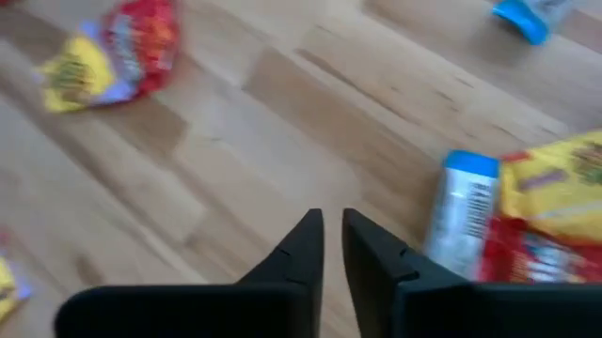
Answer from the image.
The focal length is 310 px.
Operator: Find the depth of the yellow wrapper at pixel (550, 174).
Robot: about 17.3cm
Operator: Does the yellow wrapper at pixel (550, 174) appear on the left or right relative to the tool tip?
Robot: right
